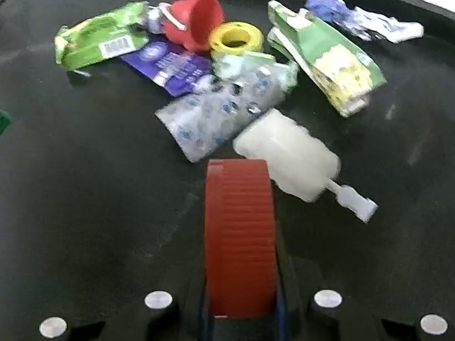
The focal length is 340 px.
how far away is the red ribbed lid @ (x=240, y=237) from the camera in this shot
[mm]

It's about 95 mm away.

How broad is the red ribbed lid @ (x=240, y=237), in mm?

Something like 20 mm.

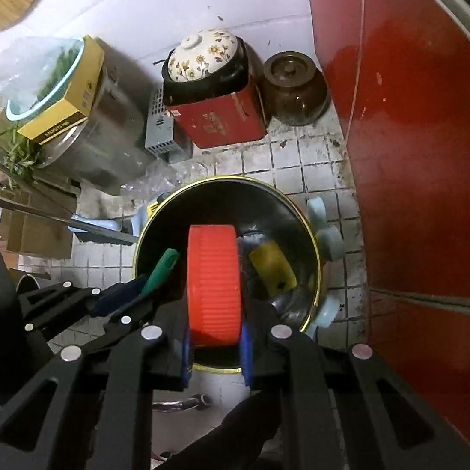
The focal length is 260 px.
how far away is the steel pot @ (x=104, y=143) from the camera in this shot
[mm]

It's about 757 mm away.

